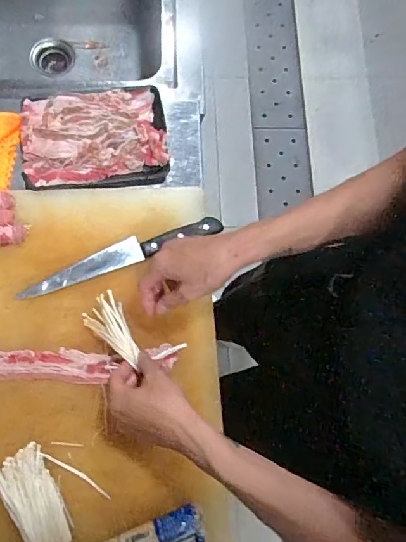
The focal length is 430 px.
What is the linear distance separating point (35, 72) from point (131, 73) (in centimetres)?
26.2

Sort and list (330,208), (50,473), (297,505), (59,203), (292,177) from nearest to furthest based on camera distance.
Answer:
(297,505) → (330,208) → (50,473) → (59,203) → (292,177)

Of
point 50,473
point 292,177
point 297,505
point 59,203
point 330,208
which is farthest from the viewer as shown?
point 292,177

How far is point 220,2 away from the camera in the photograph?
1.558 meters

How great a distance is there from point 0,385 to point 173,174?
0.405m

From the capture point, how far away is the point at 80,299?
58.6 cm

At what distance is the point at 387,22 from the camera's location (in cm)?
182.4

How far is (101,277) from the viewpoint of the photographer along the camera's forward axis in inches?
23.34

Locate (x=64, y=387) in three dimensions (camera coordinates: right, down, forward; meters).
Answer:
(-0.191, 0.158, 0.562)

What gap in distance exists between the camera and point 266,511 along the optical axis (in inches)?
16.57

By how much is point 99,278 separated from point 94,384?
0.146m

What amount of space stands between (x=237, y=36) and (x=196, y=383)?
141.7cm

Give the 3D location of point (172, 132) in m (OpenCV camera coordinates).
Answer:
(-0.053, -0.224, 0.683)

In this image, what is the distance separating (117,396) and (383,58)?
67.17 inches

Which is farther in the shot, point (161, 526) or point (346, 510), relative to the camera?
point (161, 526)

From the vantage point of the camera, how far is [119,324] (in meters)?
0.553

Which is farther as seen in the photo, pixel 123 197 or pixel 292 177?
pixel 292 177

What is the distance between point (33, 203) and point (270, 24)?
143.8cm

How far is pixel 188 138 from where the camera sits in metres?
0.683

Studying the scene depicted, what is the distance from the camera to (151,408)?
46.3 cm

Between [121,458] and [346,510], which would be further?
[121,458]

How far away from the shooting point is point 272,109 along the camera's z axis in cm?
160.4

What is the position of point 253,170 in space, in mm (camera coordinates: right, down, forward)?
(168, -366, 1589)
